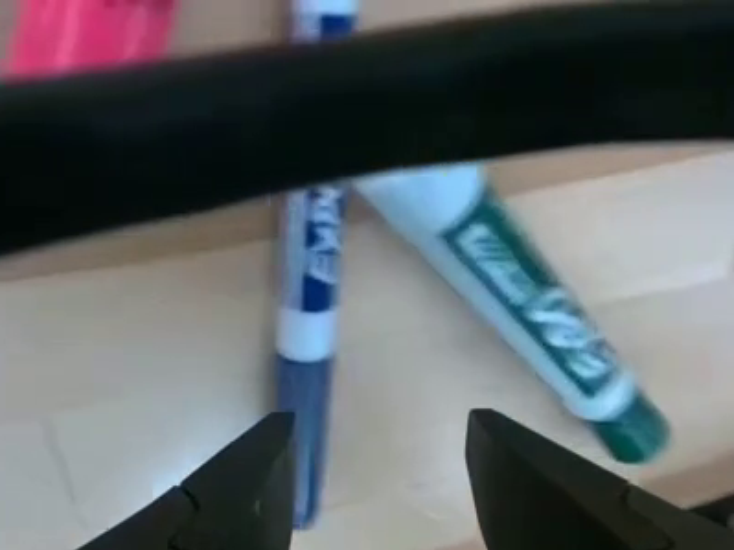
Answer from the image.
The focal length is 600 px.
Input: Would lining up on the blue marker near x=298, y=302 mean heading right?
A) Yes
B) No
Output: B
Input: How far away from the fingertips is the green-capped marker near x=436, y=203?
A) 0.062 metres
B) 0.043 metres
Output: B
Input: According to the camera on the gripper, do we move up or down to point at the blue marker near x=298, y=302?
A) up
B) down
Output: A
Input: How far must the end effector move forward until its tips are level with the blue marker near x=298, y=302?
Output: 0.008 metres.
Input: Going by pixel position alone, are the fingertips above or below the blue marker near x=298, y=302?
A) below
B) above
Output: A
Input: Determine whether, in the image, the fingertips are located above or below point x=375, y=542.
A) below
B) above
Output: B
